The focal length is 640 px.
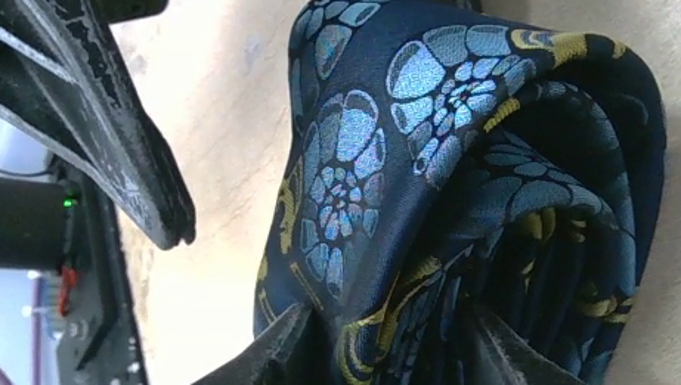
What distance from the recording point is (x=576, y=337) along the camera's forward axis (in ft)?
0.45

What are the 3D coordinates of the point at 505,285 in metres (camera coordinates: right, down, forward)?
(0.035, 0.020, 0.132)

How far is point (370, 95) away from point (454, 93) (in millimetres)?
21

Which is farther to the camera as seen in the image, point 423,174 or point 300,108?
point 300,108

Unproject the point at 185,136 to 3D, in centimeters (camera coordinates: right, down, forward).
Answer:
(-8.3, -3.0, 36.0)

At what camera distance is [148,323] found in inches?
14.72

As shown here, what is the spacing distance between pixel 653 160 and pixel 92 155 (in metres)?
0.12

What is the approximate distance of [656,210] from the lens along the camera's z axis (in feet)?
0.42

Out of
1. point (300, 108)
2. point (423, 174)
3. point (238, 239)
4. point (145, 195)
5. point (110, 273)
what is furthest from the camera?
point (110, 273)

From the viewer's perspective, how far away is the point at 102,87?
12.4cm

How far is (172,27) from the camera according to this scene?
39.4cm

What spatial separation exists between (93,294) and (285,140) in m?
0.22

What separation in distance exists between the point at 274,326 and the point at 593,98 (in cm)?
7.5

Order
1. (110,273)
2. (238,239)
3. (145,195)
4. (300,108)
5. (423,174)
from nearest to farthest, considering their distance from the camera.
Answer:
(423,174) < (145,195) < (300,108) < (238,239) < (110,273)

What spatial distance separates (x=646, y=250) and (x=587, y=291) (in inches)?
0.60

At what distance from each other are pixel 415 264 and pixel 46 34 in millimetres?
80

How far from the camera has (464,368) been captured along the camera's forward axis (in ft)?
0.42

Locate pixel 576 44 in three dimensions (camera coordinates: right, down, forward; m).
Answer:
(0.040, -0.025, 0.109)

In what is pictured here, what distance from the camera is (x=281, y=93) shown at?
0.28 m

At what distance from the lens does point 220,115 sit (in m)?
0.33

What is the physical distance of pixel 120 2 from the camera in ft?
0.60

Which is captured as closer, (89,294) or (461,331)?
(461,331)

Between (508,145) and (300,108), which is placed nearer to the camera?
(508,145)
